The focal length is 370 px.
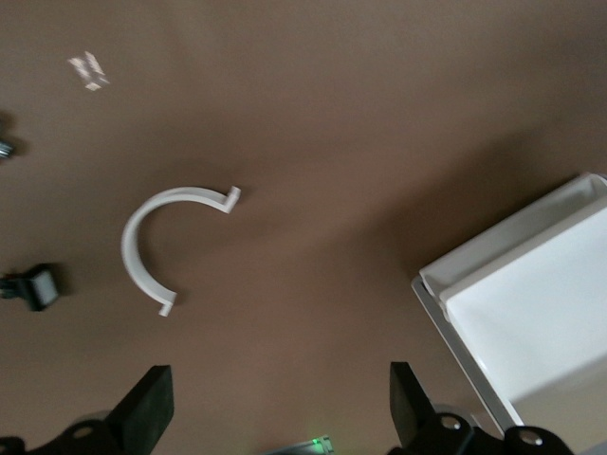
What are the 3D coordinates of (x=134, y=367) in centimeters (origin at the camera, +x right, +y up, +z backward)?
(-25.2, -19.9, -53.5)

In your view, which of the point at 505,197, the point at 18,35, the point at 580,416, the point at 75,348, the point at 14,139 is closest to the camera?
the point at 580,416

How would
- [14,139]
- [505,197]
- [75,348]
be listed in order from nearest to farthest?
[14,139]
[505,197]
[75,348]

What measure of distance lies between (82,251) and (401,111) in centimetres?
42.0

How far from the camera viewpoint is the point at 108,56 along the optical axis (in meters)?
0.367

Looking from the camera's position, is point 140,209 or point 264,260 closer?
point 140,209

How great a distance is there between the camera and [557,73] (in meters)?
0.419

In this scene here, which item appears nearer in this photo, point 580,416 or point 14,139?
point 580,416

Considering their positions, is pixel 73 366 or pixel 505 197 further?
pixel 73 366

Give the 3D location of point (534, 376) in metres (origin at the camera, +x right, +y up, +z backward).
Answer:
(0.208, -0.133, -0.332)

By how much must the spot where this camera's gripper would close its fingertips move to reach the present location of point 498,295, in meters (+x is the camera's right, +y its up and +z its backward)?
(0.160, 0.013, -0.120)

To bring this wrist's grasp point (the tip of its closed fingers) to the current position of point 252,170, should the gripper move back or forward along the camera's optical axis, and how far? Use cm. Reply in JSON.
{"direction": "forward", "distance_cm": 26.7}

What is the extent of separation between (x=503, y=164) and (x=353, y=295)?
25.9cm

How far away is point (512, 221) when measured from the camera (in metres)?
0.477

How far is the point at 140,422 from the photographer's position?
0.398 ft

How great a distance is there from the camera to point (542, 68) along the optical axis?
415 millimetres

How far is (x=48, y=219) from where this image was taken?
431 millimetres

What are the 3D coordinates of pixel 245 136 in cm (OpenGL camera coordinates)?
(-6.9, 10.8, -41.4)

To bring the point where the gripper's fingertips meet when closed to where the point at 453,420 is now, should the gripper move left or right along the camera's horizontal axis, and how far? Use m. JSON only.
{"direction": "right", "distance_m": 0.052}

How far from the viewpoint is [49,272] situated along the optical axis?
45.8 cm

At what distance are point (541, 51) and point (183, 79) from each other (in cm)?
39.4

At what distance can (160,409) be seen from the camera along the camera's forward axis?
0.452 ft

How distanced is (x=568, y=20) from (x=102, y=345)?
701 mm

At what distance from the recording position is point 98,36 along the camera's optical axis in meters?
0.360

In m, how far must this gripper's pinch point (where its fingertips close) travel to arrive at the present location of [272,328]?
0.376

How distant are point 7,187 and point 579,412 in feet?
2.024

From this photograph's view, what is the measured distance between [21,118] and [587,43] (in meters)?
0.621
